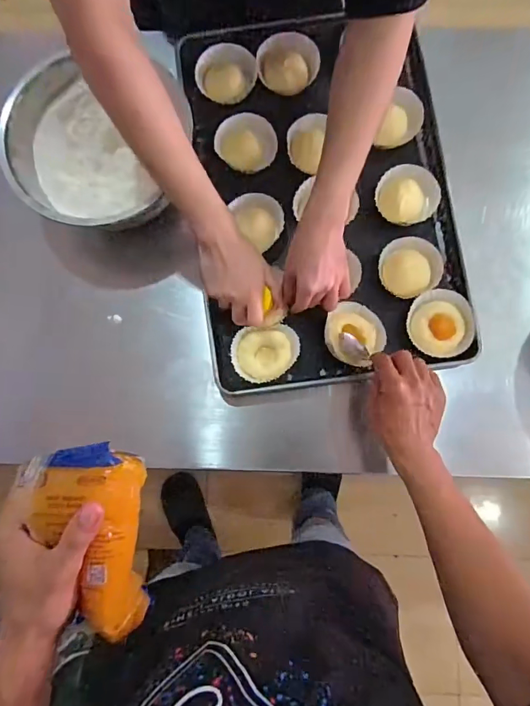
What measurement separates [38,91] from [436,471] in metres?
0.748

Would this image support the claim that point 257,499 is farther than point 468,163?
No

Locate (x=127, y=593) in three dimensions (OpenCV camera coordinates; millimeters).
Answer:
(-109, 192, 348)

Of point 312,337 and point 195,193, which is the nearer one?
point 195,193

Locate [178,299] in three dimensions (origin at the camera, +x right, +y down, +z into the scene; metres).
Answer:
(-0.143, -0.088, 0.721)

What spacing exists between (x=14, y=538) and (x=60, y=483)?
0.059 m

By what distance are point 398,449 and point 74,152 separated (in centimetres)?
65.6

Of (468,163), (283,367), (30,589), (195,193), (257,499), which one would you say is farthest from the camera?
(468,163)

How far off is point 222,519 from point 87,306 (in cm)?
92.0

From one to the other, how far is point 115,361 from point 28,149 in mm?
350

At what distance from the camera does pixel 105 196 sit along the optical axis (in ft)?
2.217

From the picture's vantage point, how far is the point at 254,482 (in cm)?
145.0

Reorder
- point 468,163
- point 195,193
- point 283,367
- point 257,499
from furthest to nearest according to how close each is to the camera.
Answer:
point 468,163, point 257,499, point 283,367, point 195,193

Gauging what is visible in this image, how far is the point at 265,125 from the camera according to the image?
0.695 meters

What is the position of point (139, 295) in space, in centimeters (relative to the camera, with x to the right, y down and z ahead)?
(-20.6, -9.4, 71.7)

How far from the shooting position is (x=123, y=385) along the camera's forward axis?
0.782 m

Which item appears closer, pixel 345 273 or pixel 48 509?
pixel 48 509

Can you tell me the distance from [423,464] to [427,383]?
0.337 ft

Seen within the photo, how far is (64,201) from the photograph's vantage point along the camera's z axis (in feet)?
2.165

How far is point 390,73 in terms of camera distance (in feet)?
1.745

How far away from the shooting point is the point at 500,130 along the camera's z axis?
1566 millimetres

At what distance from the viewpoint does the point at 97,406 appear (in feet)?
2.673

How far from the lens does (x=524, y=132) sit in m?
1.515
